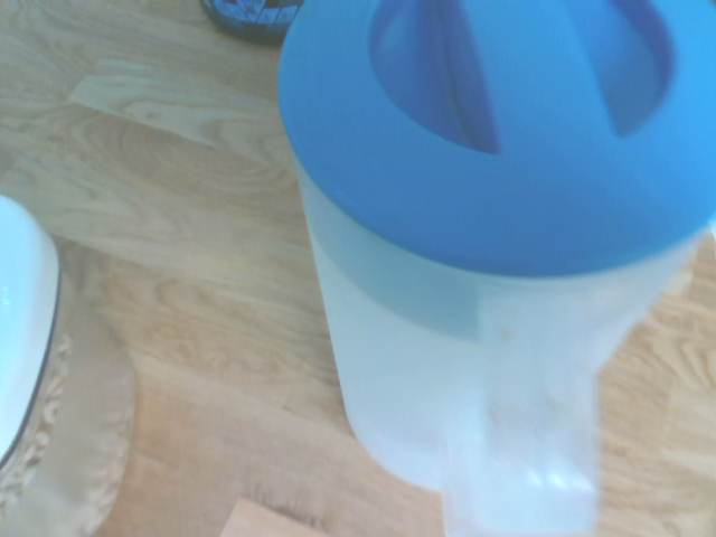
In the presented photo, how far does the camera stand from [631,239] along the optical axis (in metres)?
0.141

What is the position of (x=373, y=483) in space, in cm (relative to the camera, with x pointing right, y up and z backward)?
(0.7, -11.7, -36.1)

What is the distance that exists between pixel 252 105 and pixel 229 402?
0.729 feet

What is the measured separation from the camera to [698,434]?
0.370m

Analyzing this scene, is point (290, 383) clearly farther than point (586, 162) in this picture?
Yes

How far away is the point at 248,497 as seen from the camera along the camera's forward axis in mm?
359

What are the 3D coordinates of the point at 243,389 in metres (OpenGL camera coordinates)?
(-0.066, -0.073, -0.387)

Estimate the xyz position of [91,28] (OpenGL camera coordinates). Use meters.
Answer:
(-0.210, 0.183, -0.536)

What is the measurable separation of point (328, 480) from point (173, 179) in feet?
0.747

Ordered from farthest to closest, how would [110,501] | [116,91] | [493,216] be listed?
[116,91], [110,501], [493,216]

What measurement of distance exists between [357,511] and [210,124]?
11.17 inches

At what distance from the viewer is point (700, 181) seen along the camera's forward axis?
145 mm

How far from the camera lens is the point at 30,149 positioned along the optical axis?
477mm

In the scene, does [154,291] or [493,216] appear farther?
[154,291]

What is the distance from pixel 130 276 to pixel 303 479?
16.8 centimetres

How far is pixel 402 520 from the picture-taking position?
35.2 cm

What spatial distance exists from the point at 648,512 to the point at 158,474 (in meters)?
0.256

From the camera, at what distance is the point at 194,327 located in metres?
0.408

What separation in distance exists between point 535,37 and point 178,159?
0.346 meters

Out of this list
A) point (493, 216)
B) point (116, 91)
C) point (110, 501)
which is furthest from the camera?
point (116, 91)

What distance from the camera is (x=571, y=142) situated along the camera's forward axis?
15.4 cm

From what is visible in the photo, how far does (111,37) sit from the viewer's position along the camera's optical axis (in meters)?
0.531
